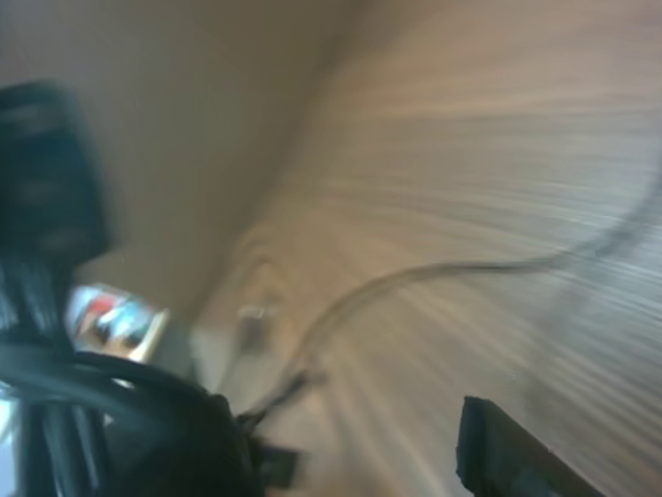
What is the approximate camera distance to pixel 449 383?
272mm

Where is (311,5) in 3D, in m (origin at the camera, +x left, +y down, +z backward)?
(0.033, -0.413, -0.809)

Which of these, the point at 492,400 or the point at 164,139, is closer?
the point at 492,400

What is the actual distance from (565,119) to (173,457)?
0.930 ft

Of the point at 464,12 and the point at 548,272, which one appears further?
the point at 464,12

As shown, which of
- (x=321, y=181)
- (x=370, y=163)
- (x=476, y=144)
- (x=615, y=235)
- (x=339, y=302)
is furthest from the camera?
(x=321, y=181)

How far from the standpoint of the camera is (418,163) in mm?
406

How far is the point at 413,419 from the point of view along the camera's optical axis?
28.5 cm

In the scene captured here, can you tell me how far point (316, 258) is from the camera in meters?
0.513

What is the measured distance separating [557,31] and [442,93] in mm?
119

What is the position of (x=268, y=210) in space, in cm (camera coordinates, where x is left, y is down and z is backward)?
(9.7, -5.9, -76.1)

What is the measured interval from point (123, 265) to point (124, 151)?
18.8cm

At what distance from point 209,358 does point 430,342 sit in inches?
19.06

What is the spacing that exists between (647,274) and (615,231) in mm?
28

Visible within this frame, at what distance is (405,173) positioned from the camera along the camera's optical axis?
1.377ft

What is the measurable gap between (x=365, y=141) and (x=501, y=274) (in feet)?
0.977

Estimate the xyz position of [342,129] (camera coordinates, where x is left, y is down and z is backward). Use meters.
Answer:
(-0.015, -0.153, -0.616)

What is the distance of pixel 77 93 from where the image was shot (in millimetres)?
742

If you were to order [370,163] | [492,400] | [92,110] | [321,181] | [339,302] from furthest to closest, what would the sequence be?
[92,110] → [321,181] → [370,163] → [339,302] → [492,400]

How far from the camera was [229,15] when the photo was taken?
0.777m

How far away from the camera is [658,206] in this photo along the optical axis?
0.670ft

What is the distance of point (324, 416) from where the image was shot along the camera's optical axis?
14.69 inches
